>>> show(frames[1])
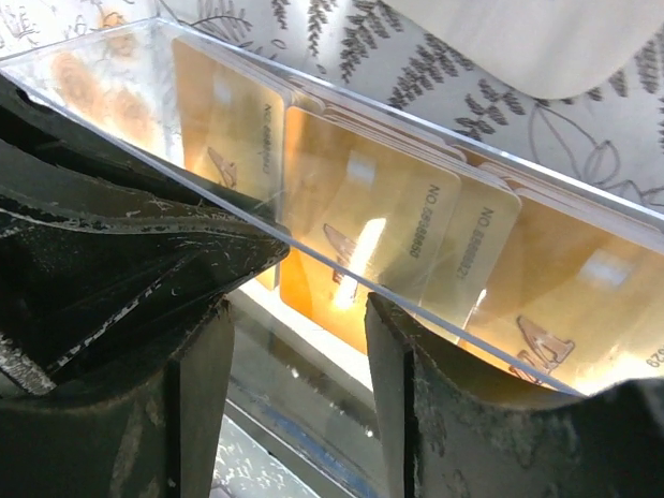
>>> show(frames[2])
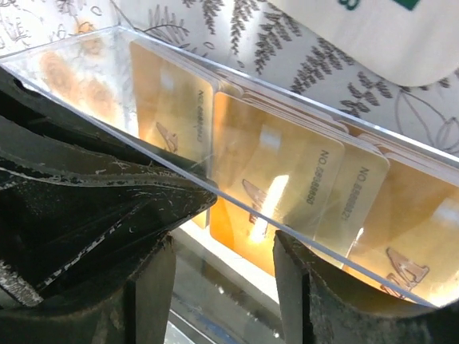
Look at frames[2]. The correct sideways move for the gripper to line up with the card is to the right.
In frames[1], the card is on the right.
